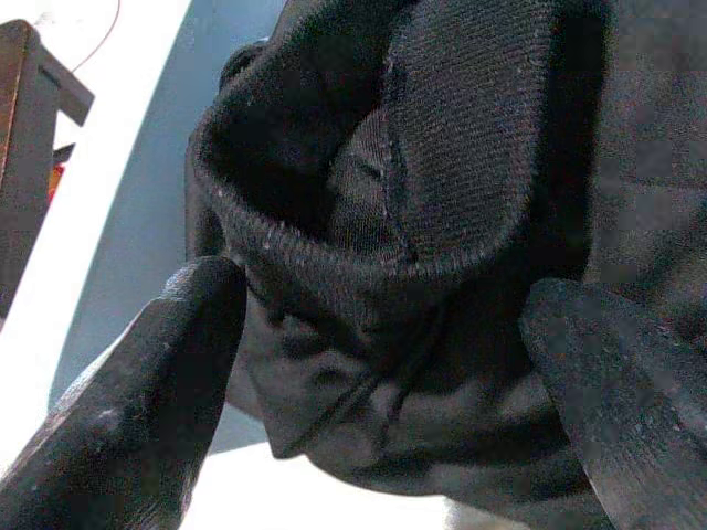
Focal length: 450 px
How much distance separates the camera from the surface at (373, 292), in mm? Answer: The camera sees the surface at (373, 292) at a depth of 73mm.
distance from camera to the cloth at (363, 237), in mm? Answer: In this image, the depth of the cloth at (363, 237) is roughly 98mm.
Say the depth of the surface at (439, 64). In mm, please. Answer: The depth of the surface at (439, 64) is 83mm.
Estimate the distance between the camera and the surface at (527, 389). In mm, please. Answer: From the lens, the surface at (527, 389) is about 105mm away.
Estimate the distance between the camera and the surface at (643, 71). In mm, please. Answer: The surface at (643, 71) lies at roughly 104mm from the camera.
